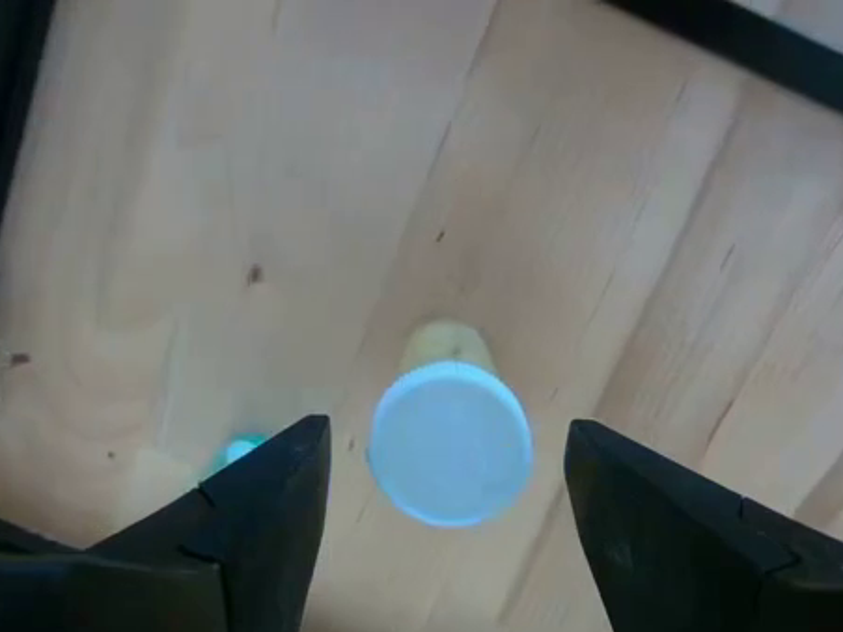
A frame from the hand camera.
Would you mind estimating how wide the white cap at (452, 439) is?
The true width of the white cap at (452, 439) is 2.3 cm.
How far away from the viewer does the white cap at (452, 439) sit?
The estimated depth of the white cap at (452, 439) from the camera is 8.8 cm.
